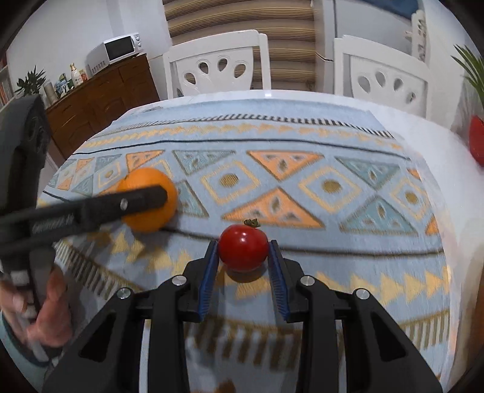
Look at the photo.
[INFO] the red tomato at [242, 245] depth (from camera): 10.5 cm
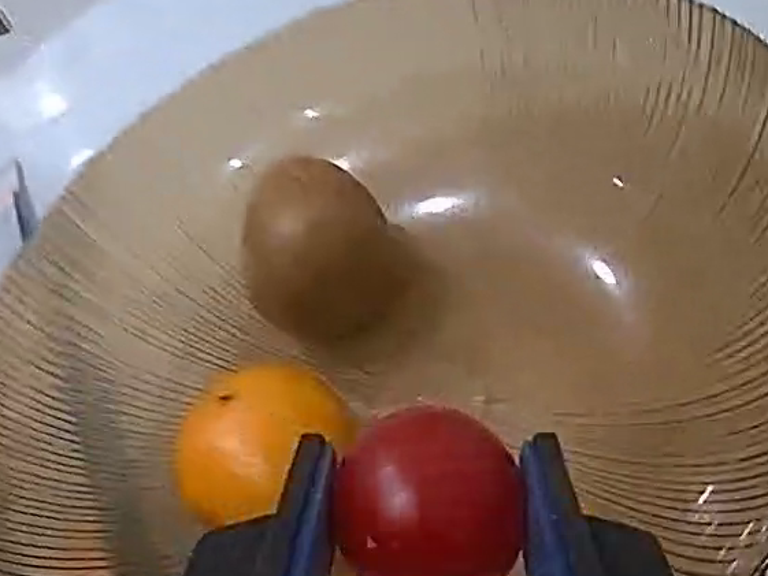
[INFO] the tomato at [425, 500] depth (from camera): 11.0 cm
